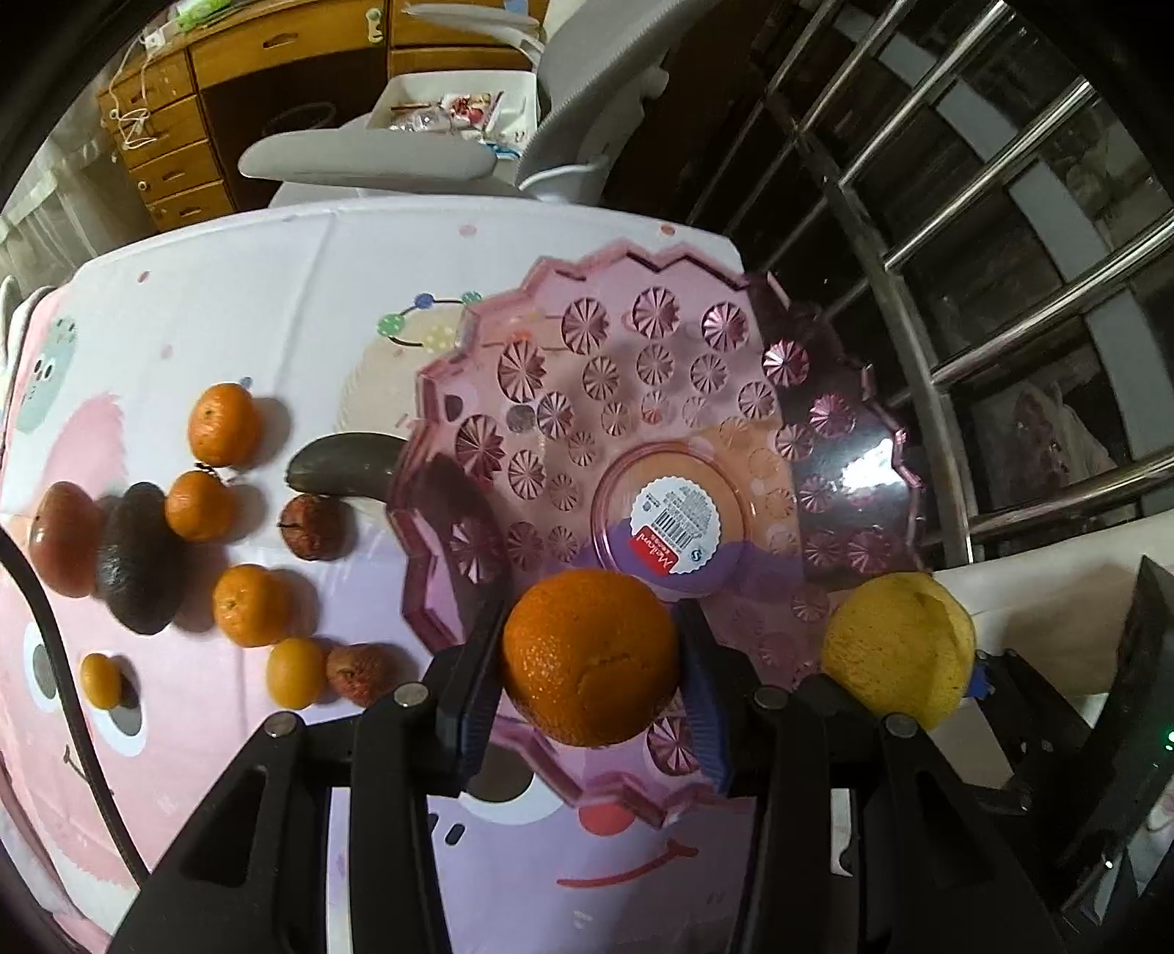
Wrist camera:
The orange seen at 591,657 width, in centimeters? approximately 3.9 cm
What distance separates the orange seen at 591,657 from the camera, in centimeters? approximately 9.0 cm
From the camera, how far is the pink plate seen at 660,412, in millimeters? approximately 254 mm
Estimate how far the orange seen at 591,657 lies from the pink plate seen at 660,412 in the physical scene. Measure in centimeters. approximately 18.8 cm
